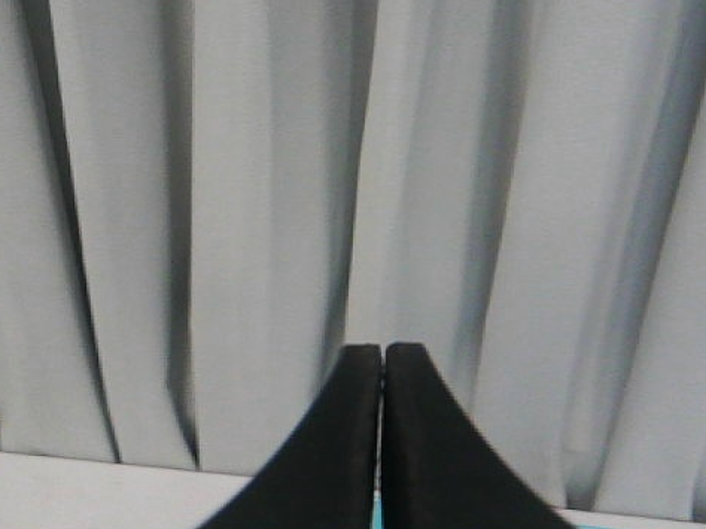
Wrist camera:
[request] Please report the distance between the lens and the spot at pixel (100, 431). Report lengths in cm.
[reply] 71.5 centimetres
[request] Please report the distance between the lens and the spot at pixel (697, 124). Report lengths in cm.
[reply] 49.1 centimetres
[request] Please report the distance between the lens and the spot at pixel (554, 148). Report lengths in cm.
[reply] 50.2 centimetres
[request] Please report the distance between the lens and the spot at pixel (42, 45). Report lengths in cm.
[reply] 55.7 centimetres
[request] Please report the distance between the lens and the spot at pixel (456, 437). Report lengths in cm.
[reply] 8.6 centimetres
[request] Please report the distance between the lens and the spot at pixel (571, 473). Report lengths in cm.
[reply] 68.2 centimetres
